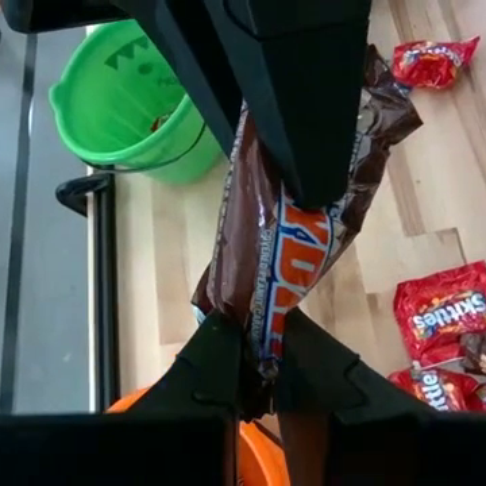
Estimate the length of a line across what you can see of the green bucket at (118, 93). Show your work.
Real size ≈ 16.5 cm
Opposite edges: (80, 46), (165, 182)
Apparent size = sqrt((165 - 80)^2 + (182 - 46)^2) = 160 px
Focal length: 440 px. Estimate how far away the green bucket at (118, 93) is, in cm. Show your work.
Depth = focal length * real size / apparent size = 440 * 16.5 / 160 = 45.4 cm
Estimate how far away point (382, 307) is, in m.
0.39
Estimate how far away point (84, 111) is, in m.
0.46
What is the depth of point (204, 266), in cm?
47.8
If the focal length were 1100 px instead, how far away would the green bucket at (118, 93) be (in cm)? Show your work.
Depth = focal length * real size / apparent size = 1100 * 16.5 / 160 = 113.4 cm
